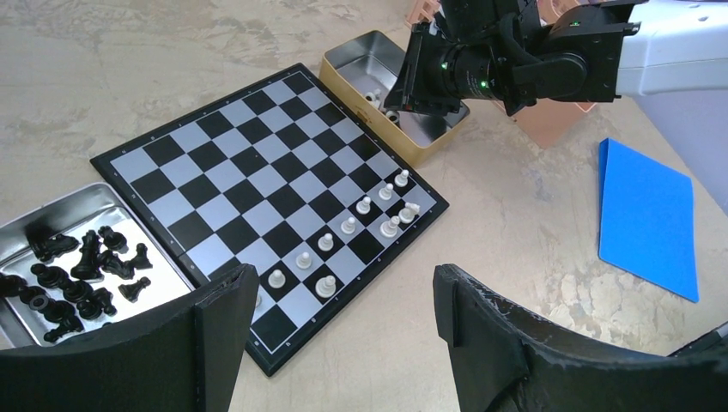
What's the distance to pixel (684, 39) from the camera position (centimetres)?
25.0
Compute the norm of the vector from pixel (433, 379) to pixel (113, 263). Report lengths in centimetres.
32.6
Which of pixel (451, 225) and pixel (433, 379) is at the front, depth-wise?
pixel (433, 379)
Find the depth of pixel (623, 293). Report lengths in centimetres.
48.9
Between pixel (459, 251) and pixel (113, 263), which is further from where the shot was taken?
pixel (459, 251)
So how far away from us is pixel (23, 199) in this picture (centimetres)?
35.1
